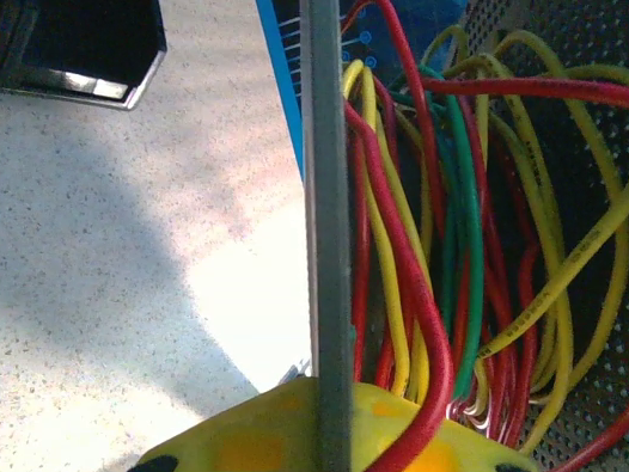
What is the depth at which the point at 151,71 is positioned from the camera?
0.400 metres

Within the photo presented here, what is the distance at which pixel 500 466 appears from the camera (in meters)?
0.061

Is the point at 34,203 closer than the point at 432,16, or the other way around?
the point at 34,203

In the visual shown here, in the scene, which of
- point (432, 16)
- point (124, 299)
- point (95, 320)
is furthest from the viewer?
point (432, 16)

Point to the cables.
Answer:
[469,227]

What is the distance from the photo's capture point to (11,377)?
1.102 feet

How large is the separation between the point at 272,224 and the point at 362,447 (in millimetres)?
596

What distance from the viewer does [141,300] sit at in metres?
0.445

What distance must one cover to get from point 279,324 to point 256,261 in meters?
0.099

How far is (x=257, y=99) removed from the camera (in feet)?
2.145

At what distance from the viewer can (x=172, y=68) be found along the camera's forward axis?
0.512 meters

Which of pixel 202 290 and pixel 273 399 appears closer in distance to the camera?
pixel 273 399

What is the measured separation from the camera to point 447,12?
634 mm

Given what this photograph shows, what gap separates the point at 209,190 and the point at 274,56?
0.288m

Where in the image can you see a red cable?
[423, 323]

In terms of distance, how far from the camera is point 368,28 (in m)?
0.685

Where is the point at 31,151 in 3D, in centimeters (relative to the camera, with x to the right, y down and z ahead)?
(-21.9, -6.6, 36.5)

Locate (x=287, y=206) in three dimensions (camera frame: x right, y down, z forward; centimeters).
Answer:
(-4.0, -4.4, 69.7)

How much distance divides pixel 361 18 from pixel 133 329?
0.535 meters
